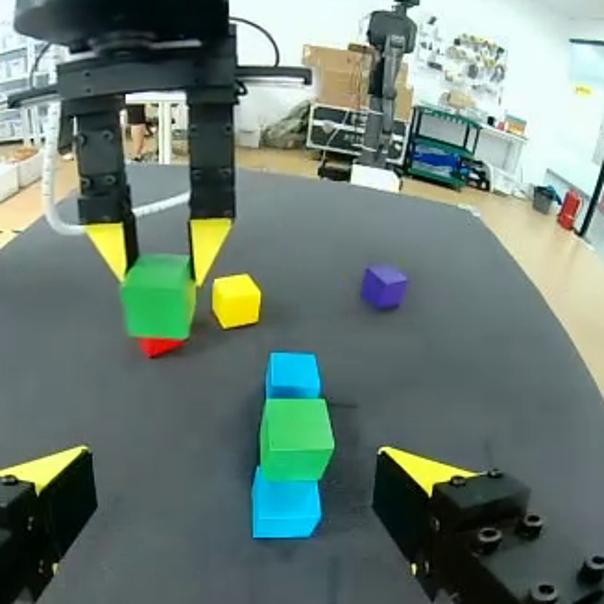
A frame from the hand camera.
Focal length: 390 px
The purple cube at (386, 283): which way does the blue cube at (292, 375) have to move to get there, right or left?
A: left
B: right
B: right
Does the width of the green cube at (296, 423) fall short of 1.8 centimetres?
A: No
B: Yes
A: No
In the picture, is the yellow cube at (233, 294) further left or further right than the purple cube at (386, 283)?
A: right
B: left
B: left
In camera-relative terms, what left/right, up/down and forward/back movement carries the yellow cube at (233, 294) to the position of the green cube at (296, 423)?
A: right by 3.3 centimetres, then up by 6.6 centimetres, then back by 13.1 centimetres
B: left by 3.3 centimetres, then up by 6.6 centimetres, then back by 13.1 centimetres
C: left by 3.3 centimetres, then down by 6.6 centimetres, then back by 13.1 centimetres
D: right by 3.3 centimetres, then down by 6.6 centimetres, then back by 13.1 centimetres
D: right by 3.3 centimetres, then down by 6.6 centimetres, then back by 13.1 centimetres
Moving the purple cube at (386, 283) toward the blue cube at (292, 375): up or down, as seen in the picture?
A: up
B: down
B: down
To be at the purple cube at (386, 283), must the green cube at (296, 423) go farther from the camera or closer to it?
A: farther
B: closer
A: farther
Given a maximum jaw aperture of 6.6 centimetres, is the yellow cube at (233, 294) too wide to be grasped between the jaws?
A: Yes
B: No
B: No
